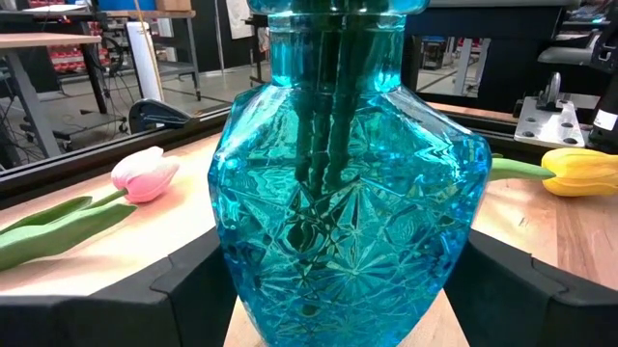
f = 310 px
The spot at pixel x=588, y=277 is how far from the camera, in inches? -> 6.2 inches
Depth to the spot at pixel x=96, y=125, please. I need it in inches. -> 104.2 inches
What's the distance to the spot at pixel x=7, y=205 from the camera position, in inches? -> 8.5 inches
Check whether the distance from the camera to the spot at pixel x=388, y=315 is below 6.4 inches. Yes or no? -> yes
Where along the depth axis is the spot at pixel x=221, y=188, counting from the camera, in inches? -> 2.9 inches
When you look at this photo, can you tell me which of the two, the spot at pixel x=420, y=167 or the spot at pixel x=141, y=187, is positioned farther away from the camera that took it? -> the spot at pixel x=141, y=187
